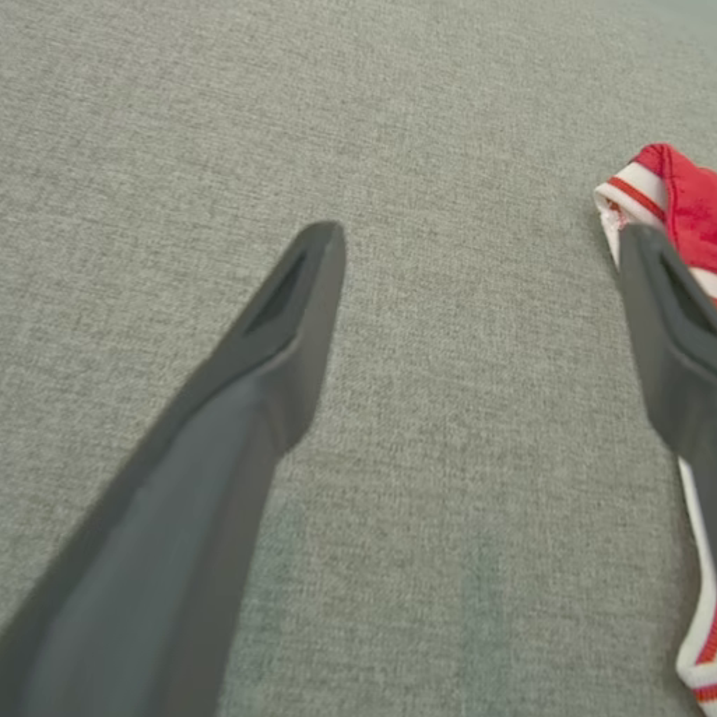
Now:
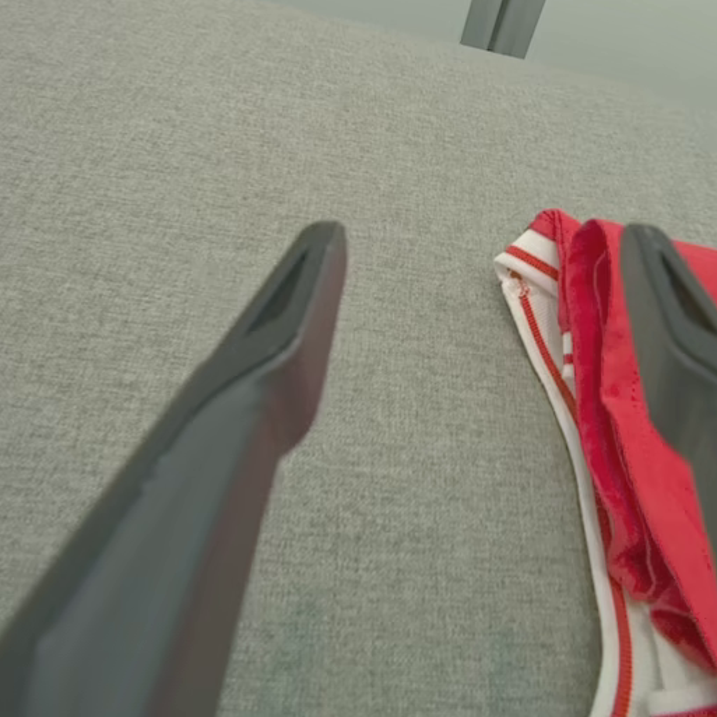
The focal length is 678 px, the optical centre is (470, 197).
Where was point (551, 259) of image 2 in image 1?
[654, 194]
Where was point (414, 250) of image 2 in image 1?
[510, 173]
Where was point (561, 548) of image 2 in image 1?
[652, 477]
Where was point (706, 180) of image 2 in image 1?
out of view
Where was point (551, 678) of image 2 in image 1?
[642, 597]
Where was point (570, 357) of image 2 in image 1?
hidden
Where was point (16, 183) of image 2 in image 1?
[117, 65]
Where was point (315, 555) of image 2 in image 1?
[424, 461]
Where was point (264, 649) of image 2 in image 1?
[380, 545]
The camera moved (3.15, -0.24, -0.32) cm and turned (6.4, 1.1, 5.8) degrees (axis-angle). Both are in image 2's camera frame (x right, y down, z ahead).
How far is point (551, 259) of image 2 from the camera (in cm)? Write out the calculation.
Match in image 1: (654, 194)
Lens distortion: small
Corrected for the turn = (654, 194) rotated by (-6.4, -1.1, -5.8) degrees = (643, 252)
Parallax in x = 643 - 551 = 92 px
Pixels from centre = 643 - 470 = 173 px
Depth = (focal length * move right - pixels from centre * move ahead) / parallax = (678 * 3.15 - 173 * (-0.32)) / 92 = (2135.7 - (-55.36)) / 92 = 2191.06 / 92 = 23.8 cm
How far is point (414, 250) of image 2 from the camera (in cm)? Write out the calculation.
Match in image 1: (510, 173)
Lens distortion: small
Corrected for the turn = (510, 173) rotated by (-6.4, -1.1, -5.8) degrees = (498, 245)
Parallax in x = 498 - 414 = 84 px
Pixels from centre = 498 - 470 = 28 px
Depth = (focal length * move right - pixels from centre * move ahead) / parallax = (678 * 3.15 - 28 * (-0.32)) / 84 = (2135.7 - (-8.96)) / 84 = 2144.66 / 84 = 25.5 cm
